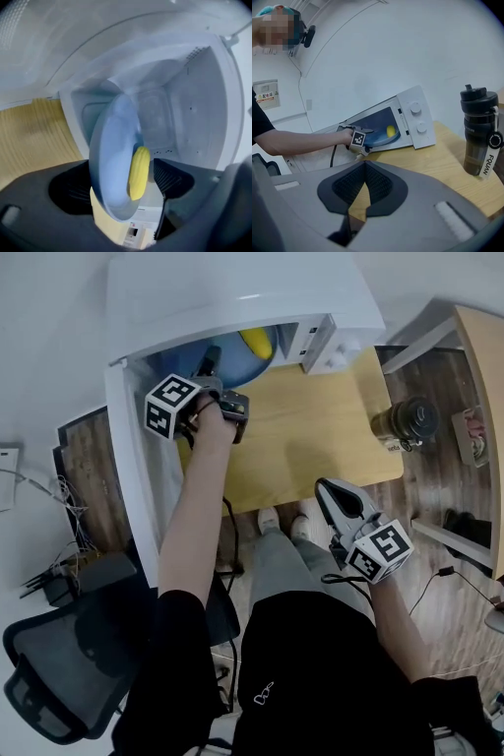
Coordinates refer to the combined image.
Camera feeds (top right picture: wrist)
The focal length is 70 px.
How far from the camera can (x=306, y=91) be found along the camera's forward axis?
0.867 m

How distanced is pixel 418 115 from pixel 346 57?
0.840 meters

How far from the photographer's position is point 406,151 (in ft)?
1.061

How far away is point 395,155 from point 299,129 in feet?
4.392

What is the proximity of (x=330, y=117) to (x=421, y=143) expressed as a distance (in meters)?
0.998

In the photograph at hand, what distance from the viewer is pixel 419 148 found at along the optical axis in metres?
0.304

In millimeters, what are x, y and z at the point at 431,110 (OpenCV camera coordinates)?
(403, -110, 511)

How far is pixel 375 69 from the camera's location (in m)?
0.527

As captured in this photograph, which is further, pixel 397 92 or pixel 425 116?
pixel 397 92

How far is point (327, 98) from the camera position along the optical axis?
773 mm

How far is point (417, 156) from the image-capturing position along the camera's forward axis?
0.267 metres

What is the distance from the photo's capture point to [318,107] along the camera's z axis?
0.888 m

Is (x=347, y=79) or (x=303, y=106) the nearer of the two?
(x=347, y=79)

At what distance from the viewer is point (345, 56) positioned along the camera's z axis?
1.781 feet

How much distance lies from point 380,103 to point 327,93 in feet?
2.706

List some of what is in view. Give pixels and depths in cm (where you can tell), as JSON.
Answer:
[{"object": "dark bottle", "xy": [478, 132]}, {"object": "open white microwave", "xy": [416, 118], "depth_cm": 26.4}, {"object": "corn", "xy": [390, 130]}]

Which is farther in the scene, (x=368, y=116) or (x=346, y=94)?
(x=346, y=94)

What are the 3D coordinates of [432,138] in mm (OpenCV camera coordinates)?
(213, 47, 264)
